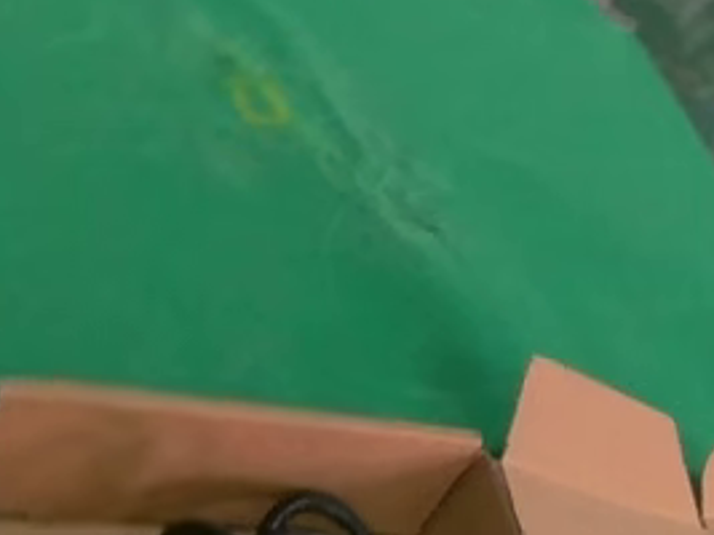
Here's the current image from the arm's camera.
How far is point (549, 432) from where the picture was taken?
A: 161 millimeters
B: 413 millimeters
C: 258 millimeters
B: 413 millimeters
Of point (268, 137) and point (276, 437), which sits deeper in the scene?
A: point (276, 437)
B: point (268, 137)
B: point (268, 137)
Depth to point (383, 282), please.
A: 240 millimeters
B: 118 millimeters
C: 488 millimeters
D: 993 millimeters
C: 488 millimeters
